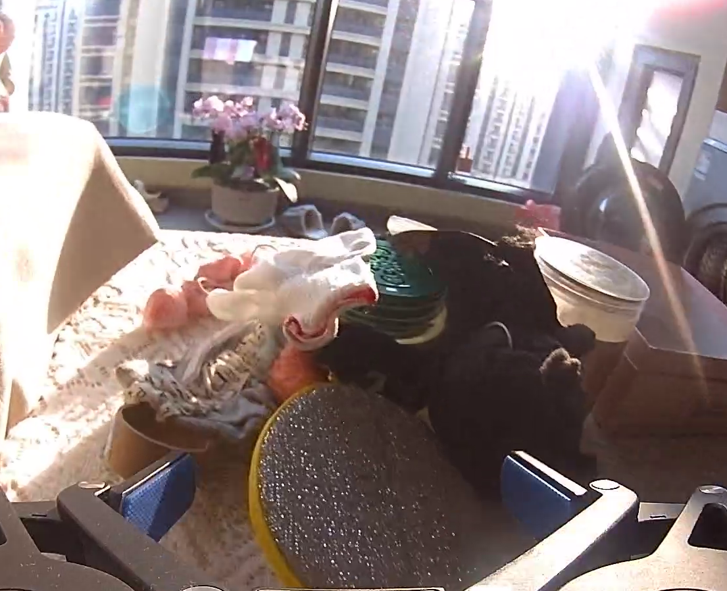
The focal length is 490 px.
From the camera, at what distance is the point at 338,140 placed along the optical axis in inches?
81.84

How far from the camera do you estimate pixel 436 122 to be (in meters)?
2.11

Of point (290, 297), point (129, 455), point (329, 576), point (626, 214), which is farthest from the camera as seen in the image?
point (626, 214)

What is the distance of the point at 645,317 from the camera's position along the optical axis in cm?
27.2

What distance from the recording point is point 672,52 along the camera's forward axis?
5.198 ft

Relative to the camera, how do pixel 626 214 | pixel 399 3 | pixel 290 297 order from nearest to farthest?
pixel 290 297 → pixel 626 214 → pixel 399 3

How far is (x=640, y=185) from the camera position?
1505 millimetres

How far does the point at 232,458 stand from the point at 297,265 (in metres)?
0.09

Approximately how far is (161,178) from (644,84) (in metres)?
2.11

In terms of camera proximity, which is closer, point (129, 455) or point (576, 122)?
point (129, 455)

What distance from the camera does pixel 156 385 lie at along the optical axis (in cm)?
19.0

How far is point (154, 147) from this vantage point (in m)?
1.87

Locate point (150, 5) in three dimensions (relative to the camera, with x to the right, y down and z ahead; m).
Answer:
(-0.882, -1.257, 1.694)

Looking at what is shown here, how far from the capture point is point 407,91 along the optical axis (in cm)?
202.5

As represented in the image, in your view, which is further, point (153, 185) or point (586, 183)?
point (153, 185)

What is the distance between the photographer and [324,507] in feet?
0.48

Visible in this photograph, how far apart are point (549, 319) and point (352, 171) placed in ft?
6.49

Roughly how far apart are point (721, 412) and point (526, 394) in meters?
0.21

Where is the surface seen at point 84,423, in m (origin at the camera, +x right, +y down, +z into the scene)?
(-0.128, 0.057, 0.195)

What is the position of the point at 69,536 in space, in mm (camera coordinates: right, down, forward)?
(-56, 45, 74)

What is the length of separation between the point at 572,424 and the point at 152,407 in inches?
6.61

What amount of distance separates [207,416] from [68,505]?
12.2cm

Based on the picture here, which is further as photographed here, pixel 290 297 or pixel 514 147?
pixel 514 147
